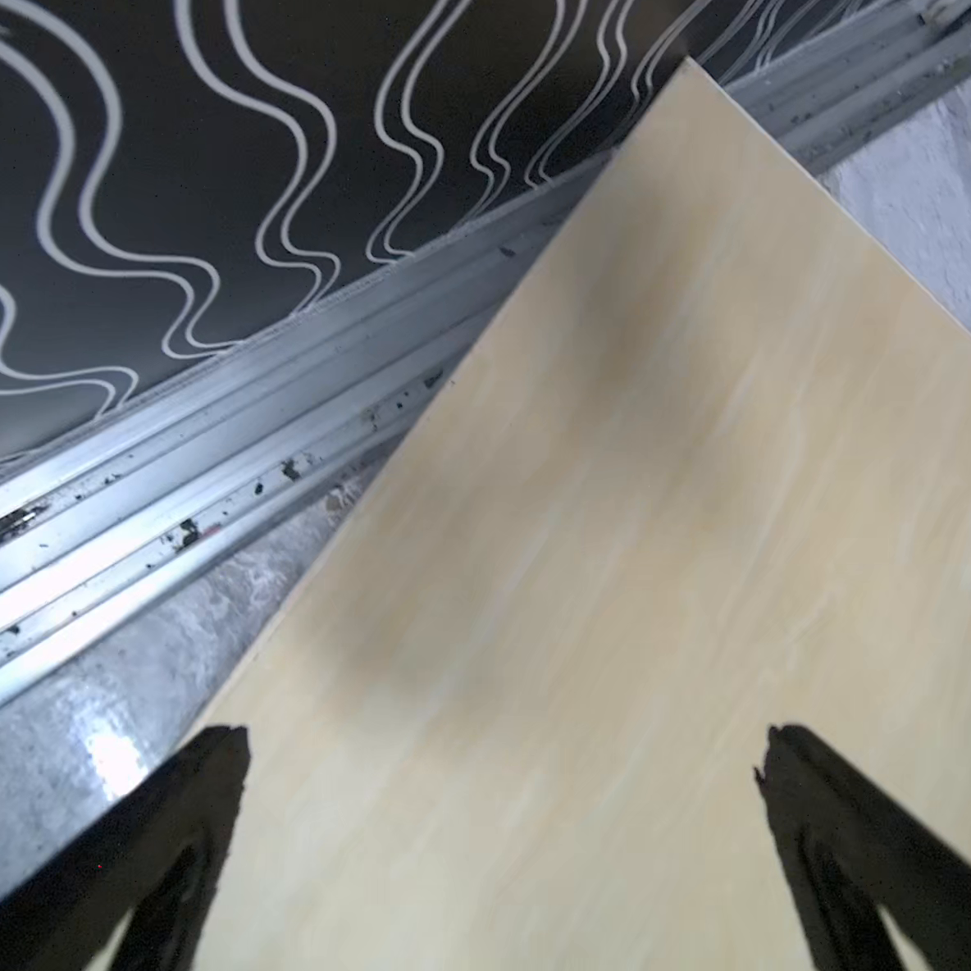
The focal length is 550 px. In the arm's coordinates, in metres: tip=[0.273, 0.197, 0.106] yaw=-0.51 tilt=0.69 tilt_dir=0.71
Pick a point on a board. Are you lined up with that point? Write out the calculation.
Board: at (727, 508)
Where the gripper would land if lowered straight down: (432, 660)
Error right in the image ≈ 0.119 m
Error up in the image ≈ 0.050 m
Image right, in the arm's axes = (cos(yaw), sin(yaw)) = (cos(-0.51), sin(-0.51)) = (0.873, -0.488)
Image up, in the arm's axes = (-sin(yaw), cos(yaw)) = (0.488, 0.873)
Move = error right × image right + error up × image up = 0.119 × (0.873, -0.488) + 0.050 × (0.488, 0.873) = (0.128, -0.014) m
Target = tip + move = (0.273, 0.197) + (0.128, -0.014) = (0.401, 0.183) m
Distance to move = √(0.128² + (-0.014)²) = 0.129 m
Lined up (within 0.02 m)? 0.129 ≥ 0.02, so no
